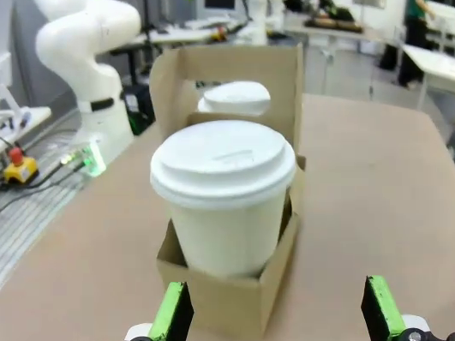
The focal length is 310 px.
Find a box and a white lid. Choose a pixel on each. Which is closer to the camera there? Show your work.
Box: at (235, 307), depth ≈ 23.3 cm
White lid: at (223, 164), depth ≈ 16.4 cm
Depths: 16.4 < 23.3
Closer to the camera: white lid
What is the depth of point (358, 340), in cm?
25.8
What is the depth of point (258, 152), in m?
0.175
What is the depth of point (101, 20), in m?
0.514
